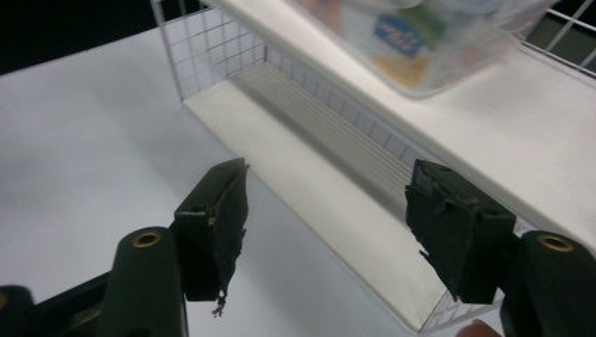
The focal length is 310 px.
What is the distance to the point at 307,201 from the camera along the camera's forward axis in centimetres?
34.3

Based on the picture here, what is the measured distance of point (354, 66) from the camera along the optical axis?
0.626ft

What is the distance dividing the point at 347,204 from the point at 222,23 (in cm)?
43.5

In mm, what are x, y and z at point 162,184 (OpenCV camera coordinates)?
(-157, 19, 355)

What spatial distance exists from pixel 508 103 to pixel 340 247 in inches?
7.71

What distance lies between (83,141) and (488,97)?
1.419ft

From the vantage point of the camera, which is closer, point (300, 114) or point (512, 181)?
point (512, 181)

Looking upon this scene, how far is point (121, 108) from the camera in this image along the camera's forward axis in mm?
419

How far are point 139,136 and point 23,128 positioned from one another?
0.470 feet

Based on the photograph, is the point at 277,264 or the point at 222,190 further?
the point at 277,264

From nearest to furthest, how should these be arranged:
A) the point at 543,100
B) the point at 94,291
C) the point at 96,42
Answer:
the point at 94,291 < the point at 543,100 < the point at 96,42

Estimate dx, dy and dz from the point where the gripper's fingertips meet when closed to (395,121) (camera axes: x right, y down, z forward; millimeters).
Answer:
(46, -33, 60)

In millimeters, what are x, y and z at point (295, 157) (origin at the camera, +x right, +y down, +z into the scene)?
(-2, -13, 378)

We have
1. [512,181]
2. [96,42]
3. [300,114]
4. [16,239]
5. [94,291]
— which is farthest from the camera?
[96,42]

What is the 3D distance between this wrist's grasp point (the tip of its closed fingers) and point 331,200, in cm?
23.9

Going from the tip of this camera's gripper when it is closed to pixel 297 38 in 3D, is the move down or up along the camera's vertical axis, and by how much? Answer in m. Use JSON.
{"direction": "up", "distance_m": 0.093}

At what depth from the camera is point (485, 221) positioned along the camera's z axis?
0.07 meters

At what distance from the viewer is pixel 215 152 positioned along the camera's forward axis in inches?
15.34

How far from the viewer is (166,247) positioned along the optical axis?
6.4 cm

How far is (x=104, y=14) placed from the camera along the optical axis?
535 mm

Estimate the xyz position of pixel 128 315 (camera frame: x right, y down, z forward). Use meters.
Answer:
(-0.027, 0.024, 0.049)

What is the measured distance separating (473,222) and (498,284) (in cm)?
1.6

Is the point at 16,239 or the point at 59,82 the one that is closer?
the point at 16,239

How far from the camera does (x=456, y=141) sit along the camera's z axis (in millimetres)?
161

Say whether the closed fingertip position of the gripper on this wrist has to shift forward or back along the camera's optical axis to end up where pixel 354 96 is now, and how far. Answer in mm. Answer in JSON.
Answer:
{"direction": "forward", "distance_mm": 72}

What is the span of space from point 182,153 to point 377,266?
26.5 cm

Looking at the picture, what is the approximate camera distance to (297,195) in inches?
13.67
